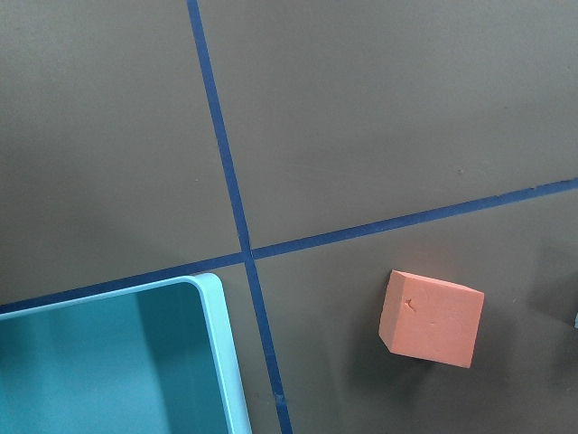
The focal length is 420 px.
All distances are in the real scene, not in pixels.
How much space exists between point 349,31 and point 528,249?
25.7 centimetres

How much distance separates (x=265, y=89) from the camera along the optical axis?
0.387m

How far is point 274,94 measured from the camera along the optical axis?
387 mm

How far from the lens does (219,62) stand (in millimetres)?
388

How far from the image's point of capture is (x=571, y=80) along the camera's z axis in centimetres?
38.1

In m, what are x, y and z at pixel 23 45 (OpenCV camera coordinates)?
(-0.250, -0.163, 0.393)

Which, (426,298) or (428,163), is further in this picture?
(428,163)

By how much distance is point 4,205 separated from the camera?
392 millimetres

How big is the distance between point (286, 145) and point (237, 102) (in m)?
0.060

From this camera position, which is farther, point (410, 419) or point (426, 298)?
point (410, 419)

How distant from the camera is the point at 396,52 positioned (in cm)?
38.5

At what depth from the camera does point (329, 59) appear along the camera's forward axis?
38.6 centimetres

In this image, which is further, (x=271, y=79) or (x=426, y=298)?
(x=271, y=79)

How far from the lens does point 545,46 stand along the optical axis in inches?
15.02

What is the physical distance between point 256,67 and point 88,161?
179 mm

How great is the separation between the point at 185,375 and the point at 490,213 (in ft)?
1.031

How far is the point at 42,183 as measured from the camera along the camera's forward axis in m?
0.391

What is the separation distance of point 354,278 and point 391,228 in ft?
0.188

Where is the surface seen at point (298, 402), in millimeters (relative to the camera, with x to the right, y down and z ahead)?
(8, 168, 384)

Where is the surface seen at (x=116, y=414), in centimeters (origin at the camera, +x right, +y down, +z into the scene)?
(-15.9, 17.9, 38.4)

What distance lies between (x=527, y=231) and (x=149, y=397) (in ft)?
1.233
